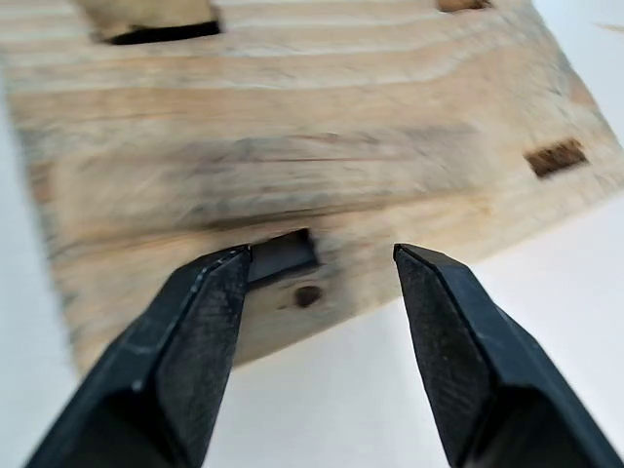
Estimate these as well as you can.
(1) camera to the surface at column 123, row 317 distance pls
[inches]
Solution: 3.5 in
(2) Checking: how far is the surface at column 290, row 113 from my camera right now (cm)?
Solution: 11.1 cm
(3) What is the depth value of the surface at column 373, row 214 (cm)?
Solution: 11.1 cm
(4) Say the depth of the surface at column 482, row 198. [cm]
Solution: 12.4 cm
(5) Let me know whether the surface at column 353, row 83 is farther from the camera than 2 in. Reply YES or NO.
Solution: YES
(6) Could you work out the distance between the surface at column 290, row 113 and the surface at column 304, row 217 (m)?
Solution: 0.041 m
